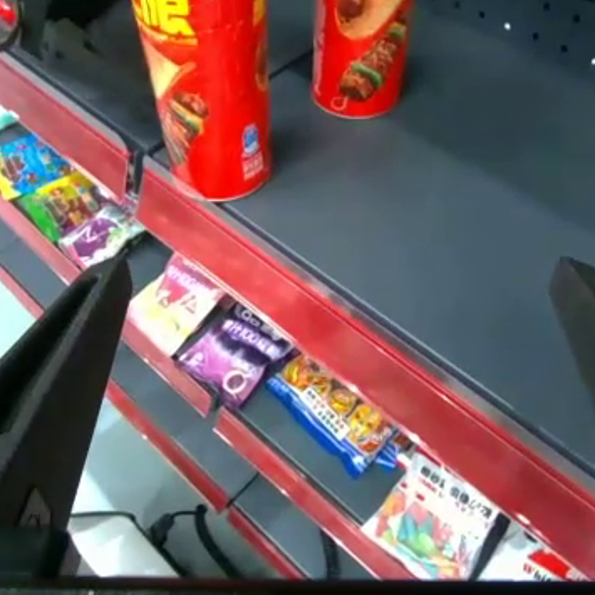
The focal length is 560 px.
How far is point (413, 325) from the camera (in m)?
0.297
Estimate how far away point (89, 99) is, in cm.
41.7
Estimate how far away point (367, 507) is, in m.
0.639
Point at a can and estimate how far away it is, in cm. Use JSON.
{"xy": [203, 32], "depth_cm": 25.6}
